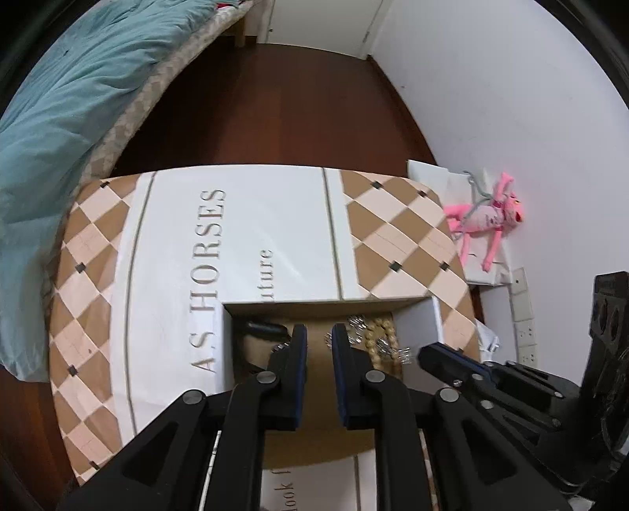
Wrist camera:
Along the viewing direction, how far away is the point at x=298, y=147? Report lengths in cm. -> 89.7 cm.
Depth of the point at x=194, y=157 from the viewer? Report lengths in cm. -> 76.8 cm.
Range to the point at x=486, y=318? Report lengths in cm. -> 72.3 cm.
Identify whichever of the point at x=209, y=375 and the point at x=153, y=432 lies farther from the camera. -> The point at x=209, y=375.
